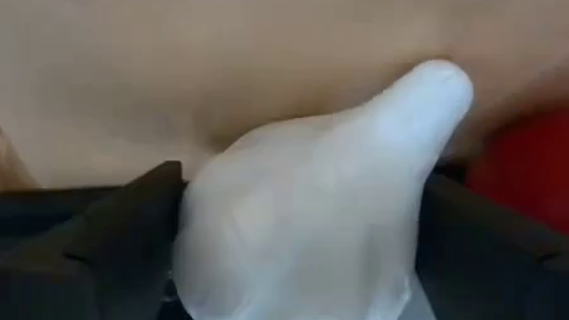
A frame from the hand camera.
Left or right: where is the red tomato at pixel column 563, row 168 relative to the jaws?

Right, I think.

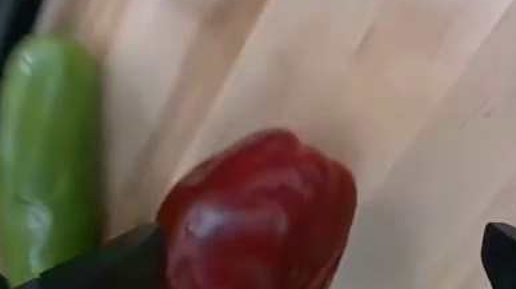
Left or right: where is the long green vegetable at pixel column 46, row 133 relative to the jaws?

Left, I think.

